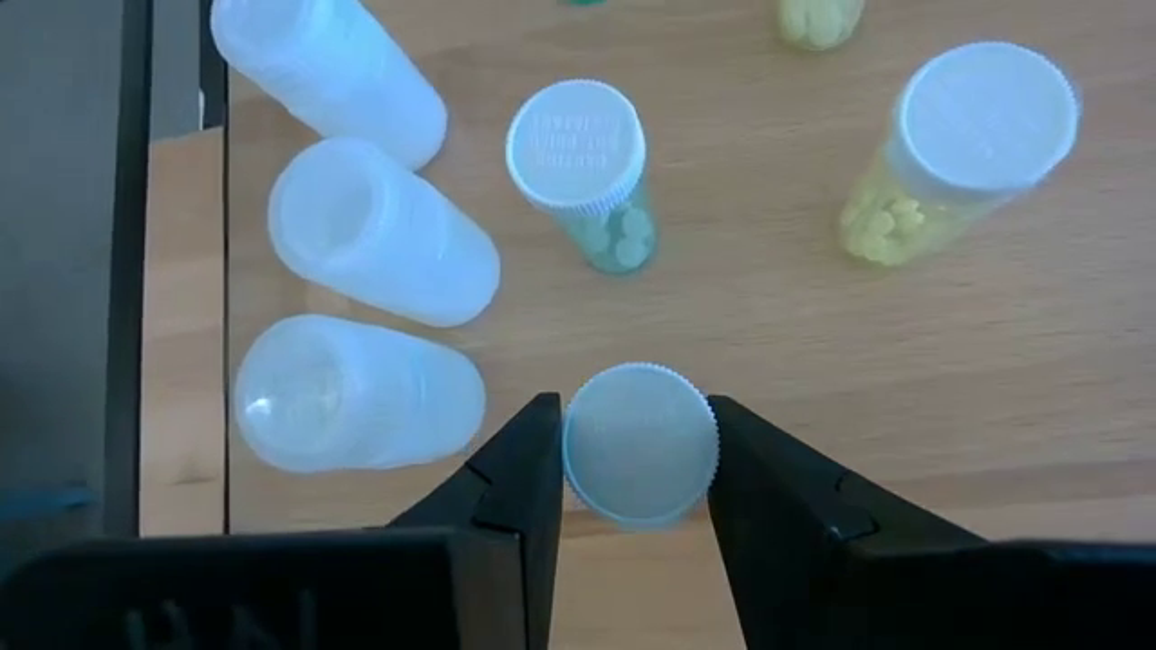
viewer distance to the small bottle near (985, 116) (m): 0.096
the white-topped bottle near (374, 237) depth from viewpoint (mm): 118
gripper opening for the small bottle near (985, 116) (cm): 2.6
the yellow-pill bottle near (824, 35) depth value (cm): 16.0
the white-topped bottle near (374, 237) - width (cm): 3.1
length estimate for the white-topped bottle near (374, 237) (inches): 2.5
